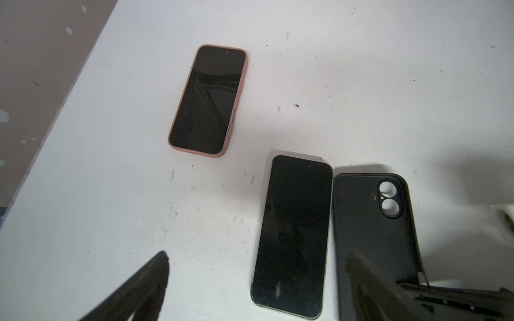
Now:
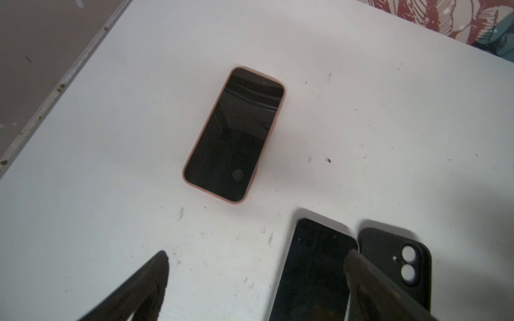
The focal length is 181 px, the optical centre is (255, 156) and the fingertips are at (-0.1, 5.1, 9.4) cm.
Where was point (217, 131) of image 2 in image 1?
[193, 100]
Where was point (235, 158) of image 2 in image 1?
[212, 118]
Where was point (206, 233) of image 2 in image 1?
[196, 186]
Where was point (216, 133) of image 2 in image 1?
[193, 101]
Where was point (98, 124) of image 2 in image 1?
[95, 118]
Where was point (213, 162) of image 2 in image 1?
[194, 125]
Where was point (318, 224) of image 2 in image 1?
[292, 157]
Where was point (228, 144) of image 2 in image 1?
[204, 109]
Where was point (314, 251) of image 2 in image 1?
[292, 182]
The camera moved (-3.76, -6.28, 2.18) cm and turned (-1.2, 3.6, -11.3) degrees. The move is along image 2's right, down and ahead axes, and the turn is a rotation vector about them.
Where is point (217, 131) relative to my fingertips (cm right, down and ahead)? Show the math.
Match in image 1: (193, 100)
Lens distortion: small
Corrected for the turn = (193, 100) rotated by (1.2, -3.6, 11.3) degrees = (193, 82)
Shift in y = 82 − 131 = -49 px
Pixels from centre = 82 − 156 = -74 px
Depth = (focal length × move down − pixels from centre × move ahead) / shift = (181 × (-6.28) − (-74) × 2.18) / (-49) = (-1136.68 − (-161.32)) / (-49) = -975.36 / (-49) = 19.9 cm
Right of the camera ≈ -4.2 cm
Down from the camera ≈ -2.6 cm
From the fingertips = (right, down, depth) − fingertips = (-4.2, -2.6, 19.9) − (-0.1, 5.1, 9.4) = (-4.1, -7.7, 10.5) cm
Is that point where the fingertips would close? no
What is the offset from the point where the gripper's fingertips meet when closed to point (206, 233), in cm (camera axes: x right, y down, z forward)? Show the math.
Match in image 1: (196, 186)
Lens distortion: small
Corrected for the turn = (196, 186) rotated by (1.2, -3.6, 11.3) degrees = (179, 169)
Shift in y = 169 − 233 = -64 px
Pixels from centre = 169 − 156 = 13 px
Depth = (focal length × move down − pixels from centre × move ahead) / shift = (181 × (-6.28) − 13 × 2.18) / (-64) = (-1136.68 − 28.34) / (-64) = -1165.02 / (-64) = 18.2 cm
Right of the camera ≈ -5.0 cm
Down from the camera ≈ 7.3 cm
From the fingertips = (right, down, depth) − fingertips = (-5.0, 7.3, 18.2) − (-0.1, 5.1, 9.4) = (-4.9, 2.2, 8.8) cm
Is that point where the fingertips would close? no
